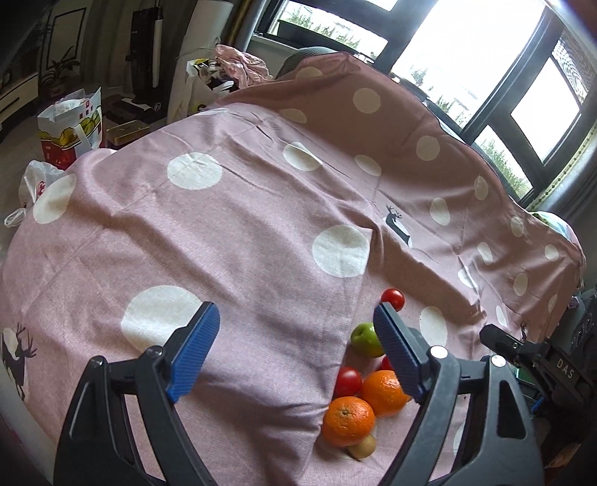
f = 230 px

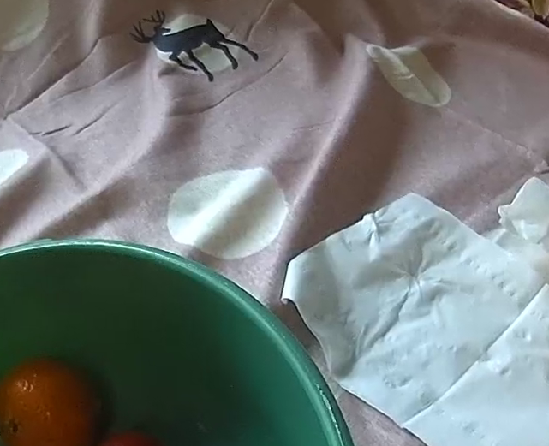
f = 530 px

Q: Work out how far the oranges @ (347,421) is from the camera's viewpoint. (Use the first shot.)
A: 122 mm.
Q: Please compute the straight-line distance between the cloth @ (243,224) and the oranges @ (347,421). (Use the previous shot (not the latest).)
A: 201 mm.
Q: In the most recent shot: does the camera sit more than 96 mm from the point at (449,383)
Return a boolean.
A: True
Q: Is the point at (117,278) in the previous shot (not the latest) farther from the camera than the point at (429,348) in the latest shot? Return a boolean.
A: False
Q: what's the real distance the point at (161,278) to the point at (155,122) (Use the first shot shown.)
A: 1121 mm.
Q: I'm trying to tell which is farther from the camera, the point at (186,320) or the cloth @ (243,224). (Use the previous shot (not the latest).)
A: The cloth @ (243,224).
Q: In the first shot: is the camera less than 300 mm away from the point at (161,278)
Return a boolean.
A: True
